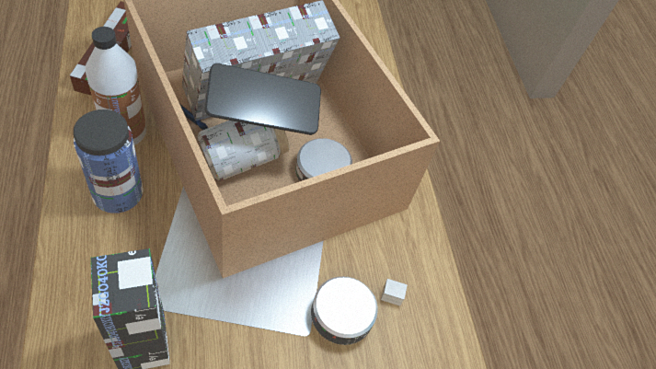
Q: The jar at <108, 160> and the can at <320, 158>: how much farther off is the second one (inches)? No need to be exact.
A: 6in.
Q: what is distance between the bottle at <115, 81> and the jar at <108, 160>
[inches] No need to be exact.
A: 5in.
Q: Is the spot at <289, 103> in front of the spot at <122, 31>, as seen from the camera?
A: Yes.
Q: What distance is the bottle at <115, 81> from the camera at (inches)? No need to be exact.
A: 32in.
Q: is the spot at <320, 148> closer than 70in to the camera
A: Yes.
Q: Quick one: depth of the spot at <490, 249> (inches)? No need to be exact.
A: 69in.
Q: What distance separates the spot at <259, 67> from the camera (inches)? No need to be exact.
A: 34in.
Q: closest to cam between the spot at <558, 114> and the spot at <364, 322>?
A: The spot at <364, 322>.
